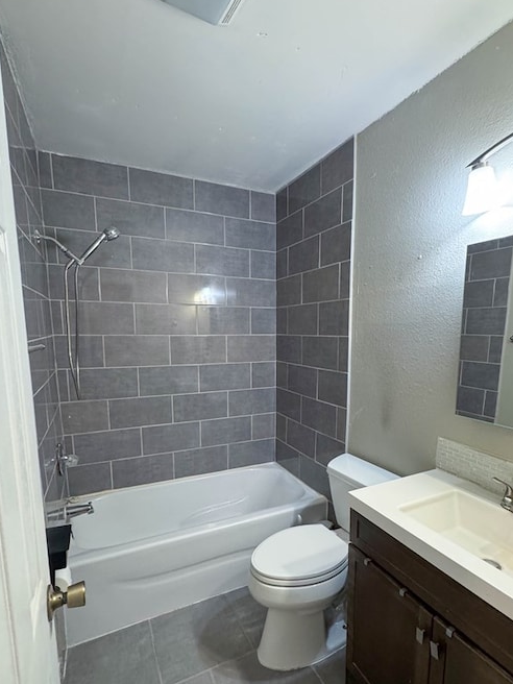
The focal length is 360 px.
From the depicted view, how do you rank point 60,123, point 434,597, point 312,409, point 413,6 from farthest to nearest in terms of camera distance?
1. point 312,409
2. point 60,123
3. point 413,6
4. point 434,597

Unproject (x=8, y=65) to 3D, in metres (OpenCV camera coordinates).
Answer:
(-0.92, -1.02, 1.52)

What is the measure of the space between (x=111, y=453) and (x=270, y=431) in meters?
1.16

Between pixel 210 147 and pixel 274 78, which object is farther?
pixel 210 147

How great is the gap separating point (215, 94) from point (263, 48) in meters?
0.34

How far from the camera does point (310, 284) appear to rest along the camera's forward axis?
7.79 ft

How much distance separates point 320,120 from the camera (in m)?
1.88

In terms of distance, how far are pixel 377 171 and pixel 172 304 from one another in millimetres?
1445

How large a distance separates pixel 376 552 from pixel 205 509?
168 centimetres

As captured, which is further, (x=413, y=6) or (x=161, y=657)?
(x=161, y=657)

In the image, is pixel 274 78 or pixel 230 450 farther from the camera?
pixel 230 450

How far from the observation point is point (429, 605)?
0.97 meters

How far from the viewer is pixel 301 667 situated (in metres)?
1.46

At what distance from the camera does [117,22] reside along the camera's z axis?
53.1 inches

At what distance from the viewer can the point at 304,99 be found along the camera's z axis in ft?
5.63

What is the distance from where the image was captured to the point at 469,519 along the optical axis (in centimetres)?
121

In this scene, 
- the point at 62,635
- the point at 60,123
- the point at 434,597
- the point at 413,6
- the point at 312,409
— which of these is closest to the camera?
the point at 434,597

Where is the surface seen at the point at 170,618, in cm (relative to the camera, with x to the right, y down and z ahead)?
(-45, 146, 178)

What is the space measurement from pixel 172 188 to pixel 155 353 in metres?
1.08

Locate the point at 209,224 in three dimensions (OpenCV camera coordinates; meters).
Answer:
(-0.32, -0.77, 2.58)

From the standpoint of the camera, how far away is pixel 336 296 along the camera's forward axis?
2.14m

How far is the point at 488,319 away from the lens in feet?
4.40

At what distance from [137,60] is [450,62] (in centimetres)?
119
